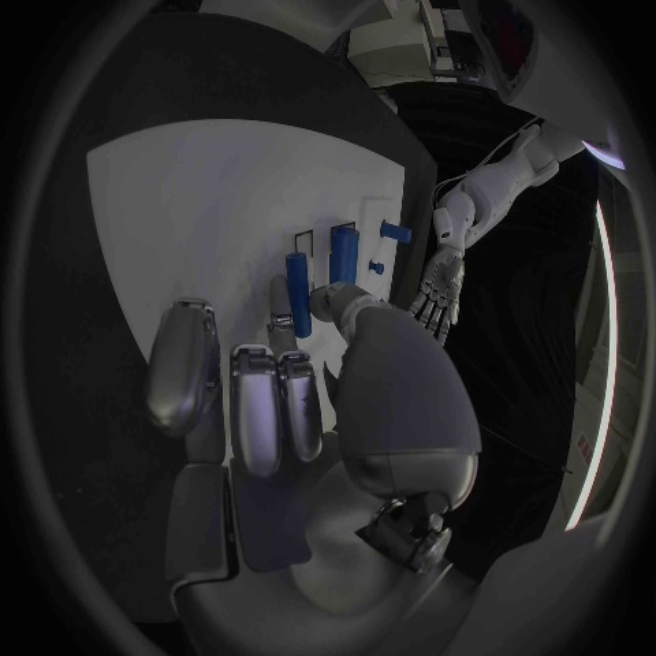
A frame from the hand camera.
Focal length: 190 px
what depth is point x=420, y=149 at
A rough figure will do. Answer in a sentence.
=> It's 31 cm away.
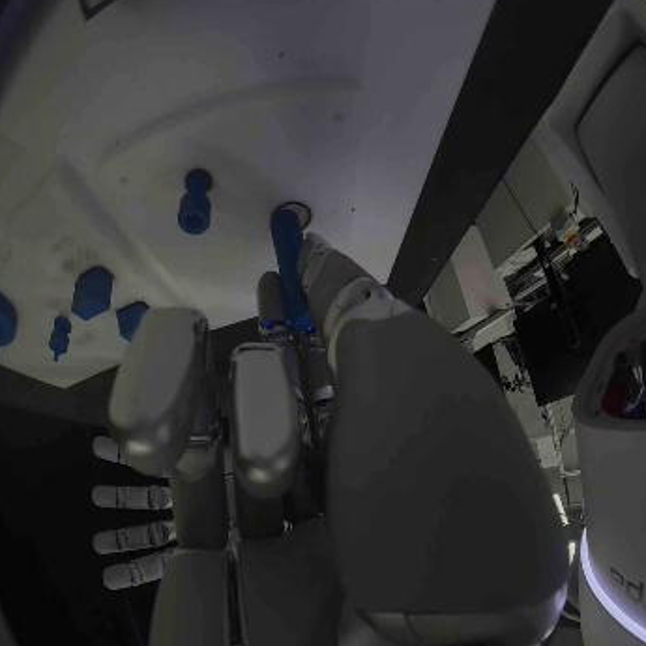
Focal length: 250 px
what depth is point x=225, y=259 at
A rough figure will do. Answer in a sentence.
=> It's 15 cm away.
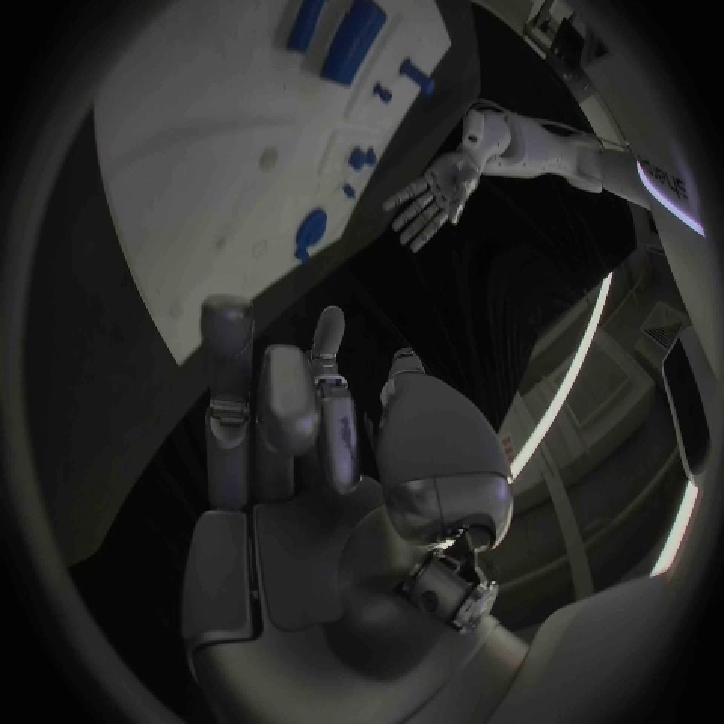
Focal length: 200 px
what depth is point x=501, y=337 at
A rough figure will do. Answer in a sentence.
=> It's 107 cm away.
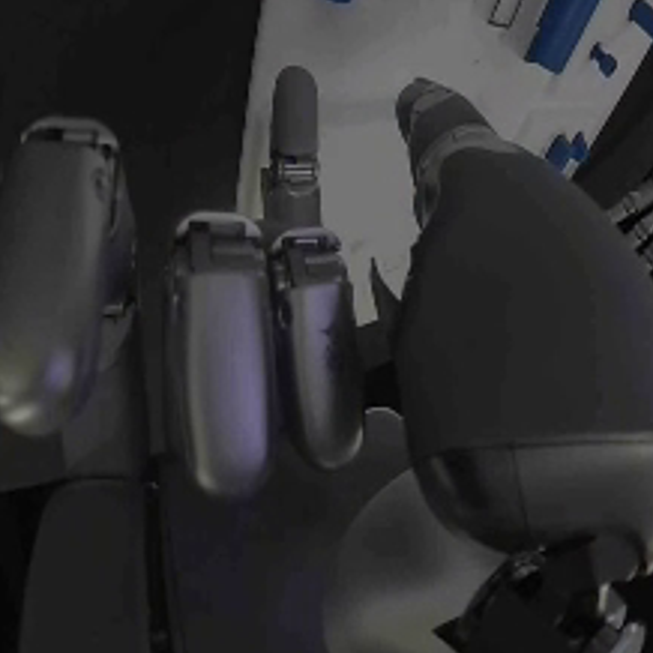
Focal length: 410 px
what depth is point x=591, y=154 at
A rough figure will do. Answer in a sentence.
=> It's 38 cm away.
